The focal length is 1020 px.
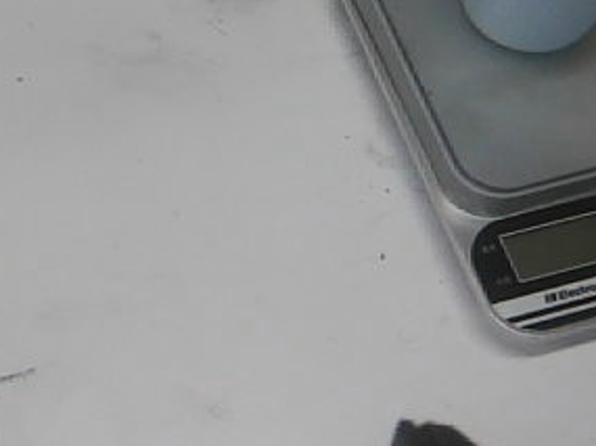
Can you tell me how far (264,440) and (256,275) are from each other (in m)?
0.069

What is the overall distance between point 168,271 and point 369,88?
127 millimetres

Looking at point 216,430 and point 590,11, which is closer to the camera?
point 216,430

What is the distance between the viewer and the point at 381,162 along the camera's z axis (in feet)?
1.466

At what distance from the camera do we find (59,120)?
1.438ft

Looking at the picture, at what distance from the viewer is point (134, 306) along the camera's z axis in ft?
1.316

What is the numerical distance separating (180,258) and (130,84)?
0.089 m

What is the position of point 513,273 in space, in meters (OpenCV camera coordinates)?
(0.082, 0.020, 0.405)

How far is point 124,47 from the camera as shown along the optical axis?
0.461 meters

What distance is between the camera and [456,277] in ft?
1.392

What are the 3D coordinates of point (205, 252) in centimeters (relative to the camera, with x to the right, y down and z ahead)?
(-3.8, 1.2, 41.6)

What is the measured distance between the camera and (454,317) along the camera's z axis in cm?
41.6

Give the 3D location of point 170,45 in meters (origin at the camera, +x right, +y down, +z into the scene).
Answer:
(-0.058, -0.081, 0.465)

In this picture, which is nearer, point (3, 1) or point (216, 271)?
point (216, 271)

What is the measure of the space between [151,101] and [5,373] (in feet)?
0.452

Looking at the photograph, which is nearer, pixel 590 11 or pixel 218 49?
pixel 590 11

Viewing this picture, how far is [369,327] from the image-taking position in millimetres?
409

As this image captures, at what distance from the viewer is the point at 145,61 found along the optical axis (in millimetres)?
459

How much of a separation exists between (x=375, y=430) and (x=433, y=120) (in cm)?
12.4

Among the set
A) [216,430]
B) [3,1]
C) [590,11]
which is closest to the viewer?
[216,430]

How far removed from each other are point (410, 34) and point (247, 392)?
16.3cm

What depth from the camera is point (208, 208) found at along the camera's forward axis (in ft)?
1.398

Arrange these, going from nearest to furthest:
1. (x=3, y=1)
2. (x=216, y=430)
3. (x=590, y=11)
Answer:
1. (x=216, y=430)
2. (x=590, y=11)
3. (x=3, y=1)
